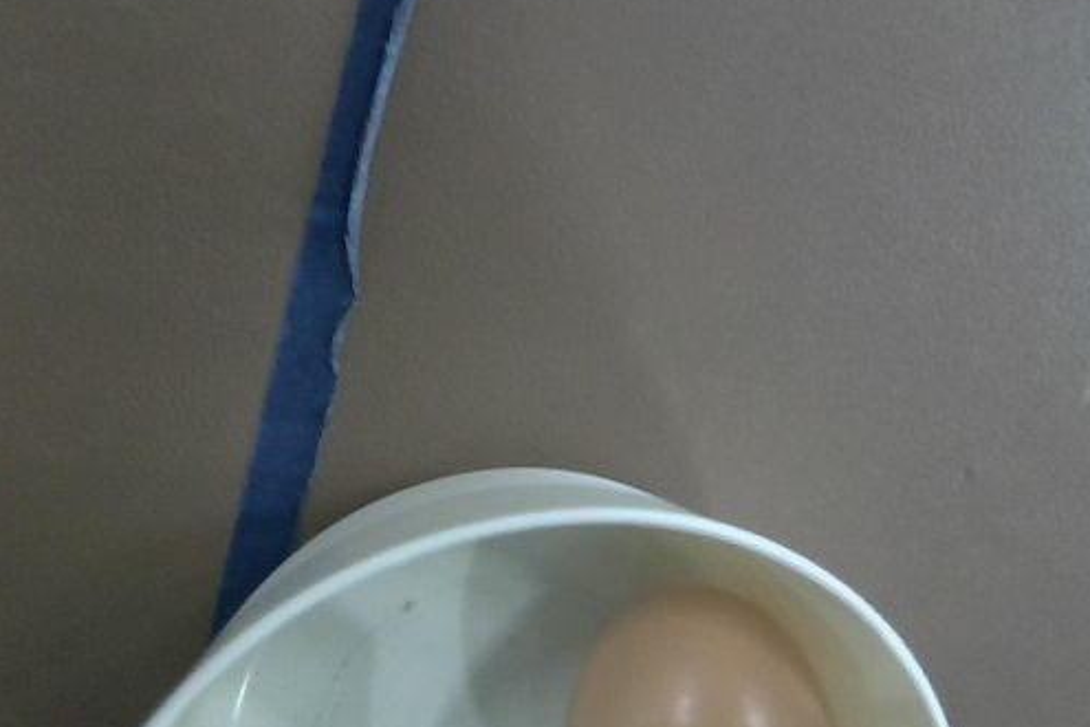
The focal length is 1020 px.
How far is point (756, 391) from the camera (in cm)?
16.8
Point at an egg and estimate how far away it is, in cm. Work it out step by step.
Position in the image: (699, 714)
Edges: (573, 700), (820, 700)
Size in the image = 820 − 573 = 247 px
Physical size ≈ 3.8 cm
Depth = focal length × physical size / size in the image = 1020 × 3.8 / 247 = 15.7 cm
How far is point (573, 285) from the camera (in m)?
0.16
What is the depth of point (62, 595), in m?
0.15
